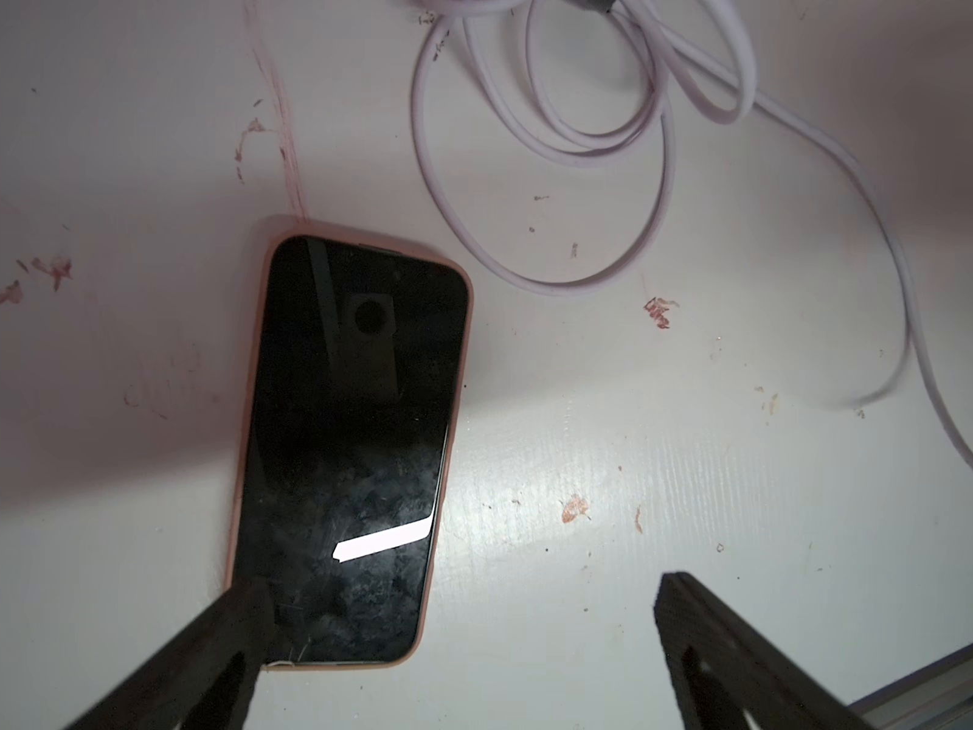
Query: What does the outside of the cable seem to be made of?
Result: plastic or rubber
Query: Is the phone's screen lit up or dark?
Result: dark
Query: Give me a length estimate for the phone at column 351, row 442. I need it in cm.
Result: 15.6 cm
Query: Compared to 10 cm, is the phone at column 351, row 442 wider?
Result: No
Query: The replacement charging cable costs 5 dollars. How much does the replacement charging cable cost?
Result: The replacement charging cable costs 5 dollars.
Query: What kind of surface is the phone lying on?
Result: It is lying on a smooth, whitish surface with reddish-brown marks and scuffs.
